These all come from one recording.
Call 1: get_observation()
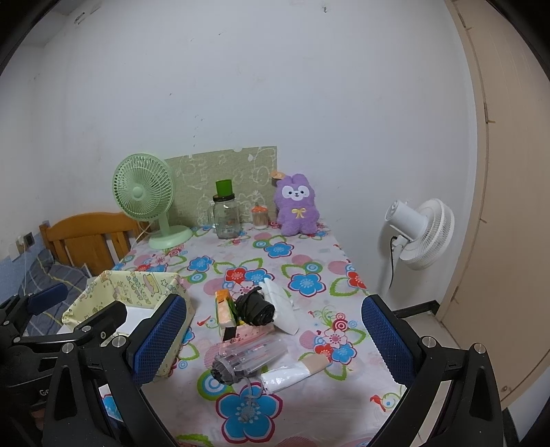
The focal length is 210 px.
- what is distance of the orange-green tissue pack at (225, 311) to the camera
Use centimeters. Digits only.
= 27.9
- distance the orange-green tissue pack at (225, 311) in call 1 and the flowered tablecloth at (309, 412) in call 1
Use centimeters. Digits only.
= 18.4
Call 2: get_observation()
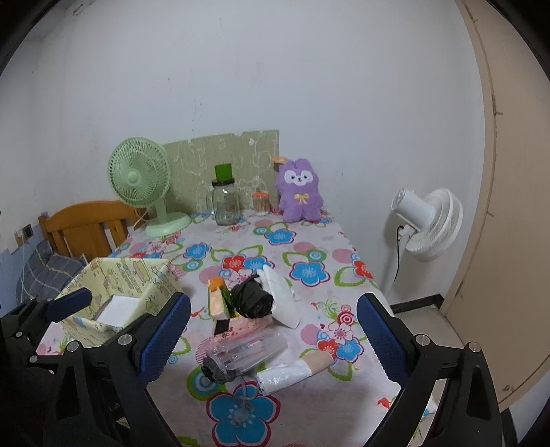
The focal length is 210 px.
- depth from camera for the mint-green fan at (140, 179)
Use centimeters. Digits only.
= 49.6
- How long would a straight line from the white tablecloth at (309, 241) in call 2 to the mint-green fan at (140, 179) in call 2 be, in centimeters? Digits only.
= 50.2
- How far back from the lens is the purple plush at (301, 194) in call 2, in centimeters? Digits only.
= 63.5
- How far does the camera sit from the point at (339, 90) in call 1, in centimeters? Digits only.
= 62.7
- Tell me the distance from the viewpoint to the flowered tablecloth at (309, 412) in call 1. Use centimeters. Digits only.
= 19.6
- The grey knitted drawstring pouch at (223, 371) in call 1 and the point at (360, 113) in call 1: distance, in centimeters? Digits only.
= 87.2
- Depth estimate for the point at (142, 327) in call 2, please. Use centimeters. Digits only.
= 7.3
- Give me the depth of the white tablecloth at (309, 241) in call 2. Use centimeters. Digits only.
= 53.8
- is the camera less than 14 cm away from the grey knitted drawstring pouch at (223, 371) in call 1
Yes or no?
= no
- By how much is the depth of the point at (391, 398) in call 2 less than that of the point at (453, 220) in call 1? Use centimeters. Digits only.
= 37.3
